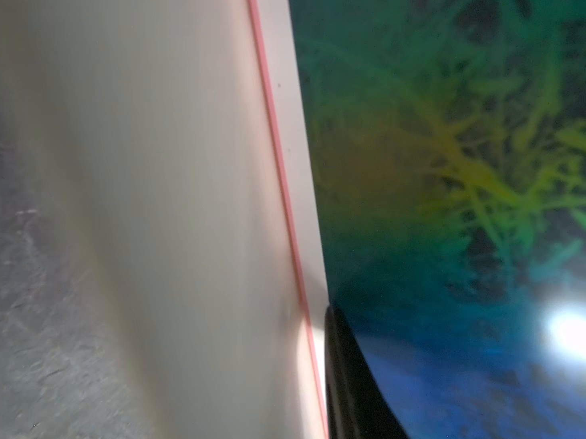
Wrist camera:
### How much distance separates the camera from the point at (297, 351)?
10.4 cm.

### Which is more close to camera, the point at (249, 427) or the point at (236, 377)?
The point at (249, 427).

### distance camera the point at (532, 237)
6.2 cm.

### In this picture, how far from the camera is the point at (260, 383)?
7.0 cm.

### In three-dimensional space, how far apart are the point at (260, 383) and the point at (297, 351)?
3.7 cm.

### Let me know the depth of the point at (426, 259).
7.9 cm.

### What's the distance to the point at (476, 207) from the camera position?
6.5 cm.

